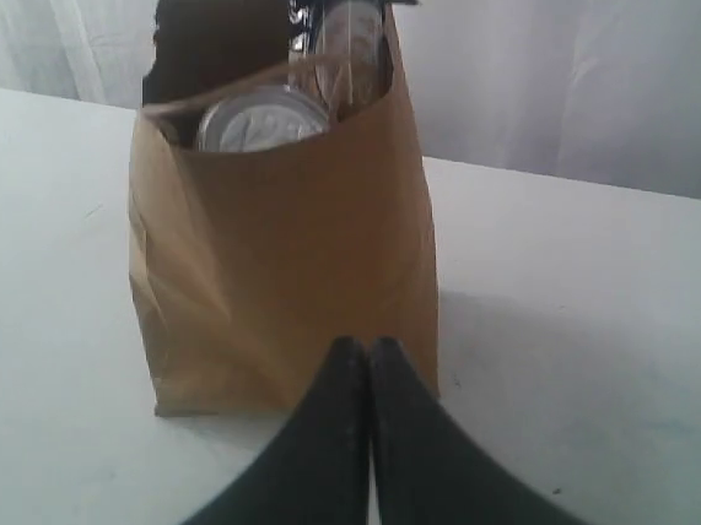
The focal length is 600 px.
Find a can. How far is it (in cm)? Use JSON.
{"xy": [273, 115], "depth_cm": 29.2}
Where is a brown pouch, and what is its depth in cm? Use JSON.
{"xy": [278, 250], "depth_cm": 30.2}
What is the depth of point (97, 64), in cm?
109.9
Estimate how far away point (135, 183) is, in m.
0.339
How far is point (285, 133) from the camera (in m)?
0.290
